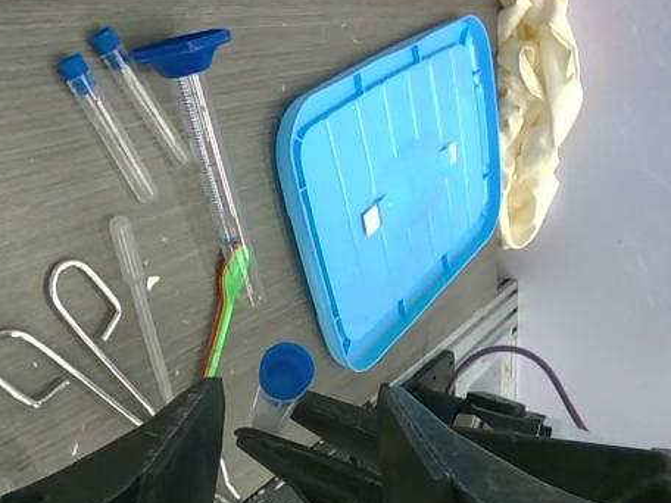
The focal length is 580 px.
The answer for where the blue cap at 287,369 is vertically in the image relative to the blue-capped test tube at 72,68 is down.
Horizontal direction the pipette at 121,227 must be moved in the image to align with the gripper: right.
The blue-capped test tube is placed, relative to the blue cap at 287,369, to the left in this shot.
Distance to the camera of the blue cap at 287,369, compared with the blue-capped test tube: closer.
